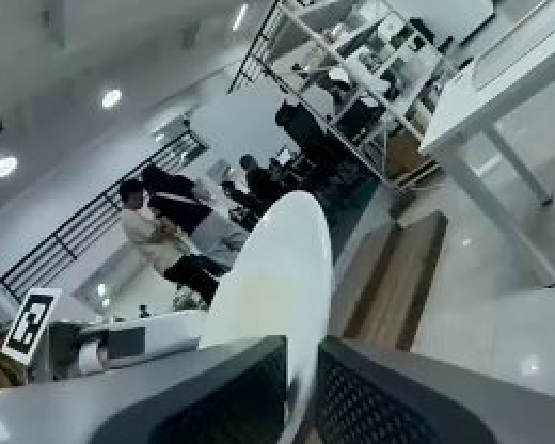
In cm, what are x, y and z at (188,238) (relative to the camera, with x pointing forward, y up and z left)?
(216.3, -11.1, 59.9)

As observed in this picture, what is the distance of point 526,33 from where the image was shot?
592 millimetres

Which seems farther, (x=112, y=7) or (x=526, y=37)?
(x=112, y=7)

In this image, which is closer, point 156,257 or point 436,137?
point 436,137

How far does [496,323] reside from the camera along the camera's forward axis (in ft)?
3.20

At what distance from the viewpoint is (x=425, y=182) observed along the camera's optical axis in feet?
7.47

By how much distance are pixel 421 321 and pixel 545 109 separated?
57.09 inches

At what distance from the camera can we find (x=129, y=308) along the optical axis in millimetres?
6129

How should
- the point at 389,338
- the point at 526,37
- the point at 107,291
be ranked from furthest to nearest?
1. the point at 107,291
2. the point at 389,338
3. the point at 526,37

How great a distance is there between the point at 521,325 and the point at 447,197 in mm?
1177

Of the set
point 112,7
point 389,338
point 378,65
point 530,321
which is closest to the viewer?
point 530,321

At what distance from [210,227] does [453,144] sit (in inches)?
67.49

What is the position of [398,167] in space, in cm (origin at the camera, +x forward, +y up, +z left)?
(232.1, 41.0, -92.0)

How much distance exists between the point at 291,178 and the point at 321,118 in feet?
2.87

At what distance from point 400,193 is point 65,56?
2504mm

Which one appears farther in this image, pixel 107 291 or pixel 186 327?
pixel 107 291

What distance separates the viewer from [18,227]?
533.1 cm

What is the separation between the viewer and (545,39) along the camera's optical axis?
494mm

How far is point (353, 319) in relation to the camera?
158.2cm

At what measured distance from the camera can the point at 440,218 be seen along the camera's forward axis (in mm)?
1651

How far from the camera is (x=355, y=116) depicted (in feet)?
9.20

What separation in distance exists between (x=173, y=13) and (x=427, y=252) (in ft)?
7.80

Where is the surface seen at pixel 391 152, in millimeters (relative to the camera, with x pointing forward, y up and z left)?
(2260, 513, -849)
